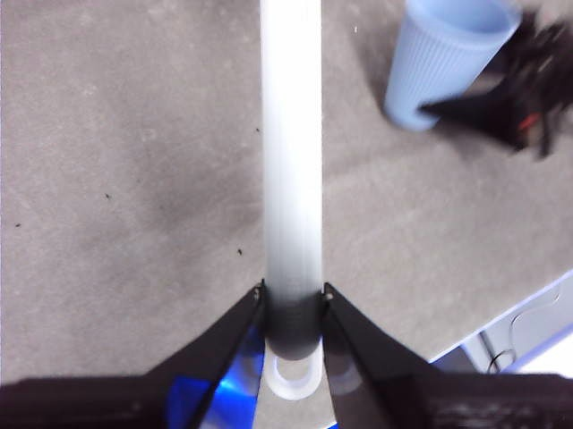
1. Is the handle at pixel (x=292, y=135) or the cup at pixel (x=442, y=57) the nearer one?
Comparing the handle at pixel (x=292, y=135) with the cup at pixel (x=442, y=57), the nearer to the camera is the handle.
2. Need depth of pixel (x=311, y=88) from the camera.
In this image, the depth of pixel (x=311, y=88) is roughly 4.4 in.
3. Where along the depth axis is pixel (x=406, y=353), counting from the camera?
Relative to the camera, pixel (x=406, y=353) sits at a depth of 3.4 in.
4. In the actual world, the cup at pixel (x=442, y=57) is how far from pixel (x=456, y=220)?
The estimated distance from pixel (x=456, y=220) to the cup at pixel (x=442, y=57) is 6.0 in.
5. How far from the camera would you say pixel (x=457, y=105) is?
Relative to the camera, pixel (x=457, y=105) sits at a depth of 13.7 in.
